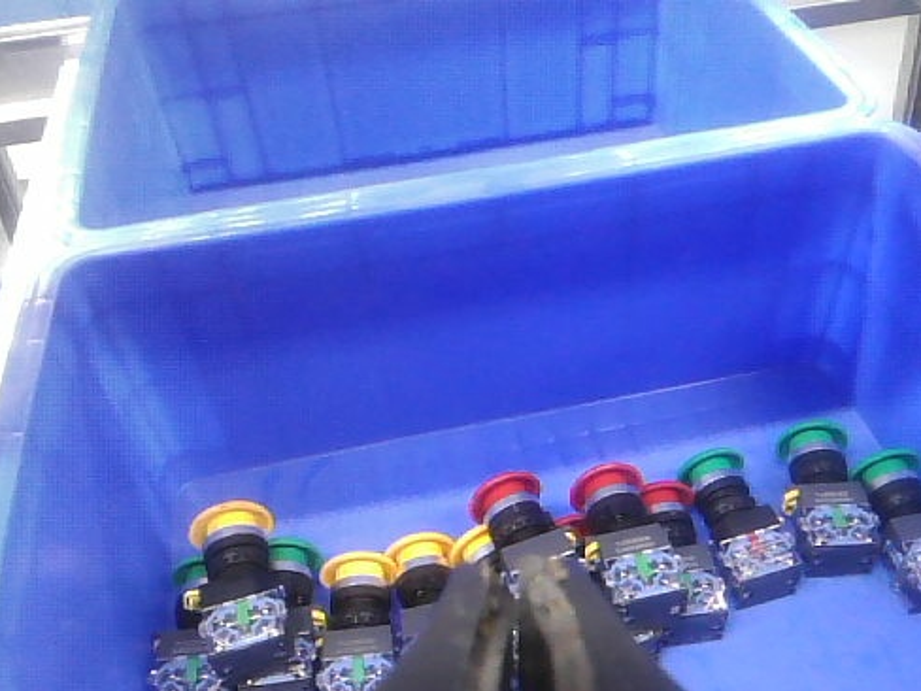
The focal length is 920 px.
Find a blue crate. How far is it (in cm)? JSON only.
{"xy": [214, 104], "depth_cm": 70.6}
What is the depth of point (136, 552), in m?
0.438
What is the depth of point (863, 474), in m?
0.476
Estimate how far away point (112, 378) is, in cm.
44.3
